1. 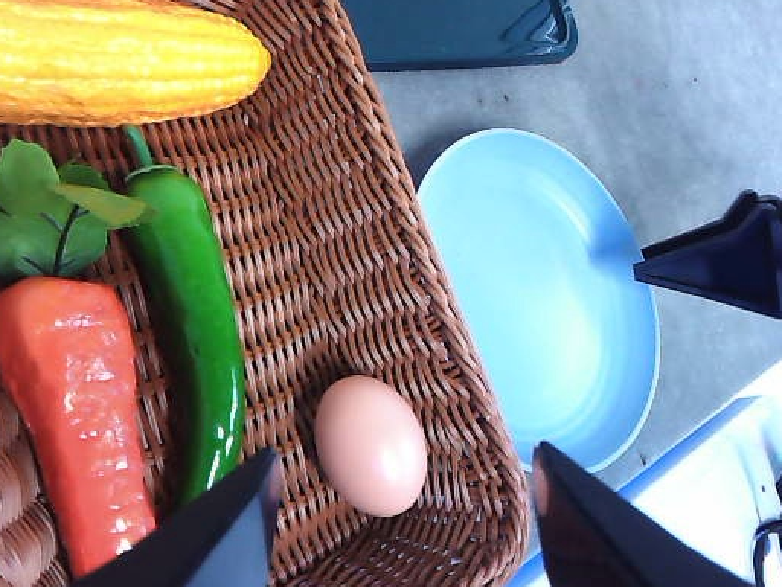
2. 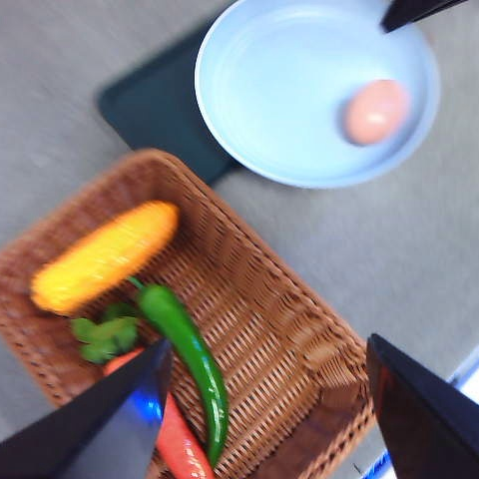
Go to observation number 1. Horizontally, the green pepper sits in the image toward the left.
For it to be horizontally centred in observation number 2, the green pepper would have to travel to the right.
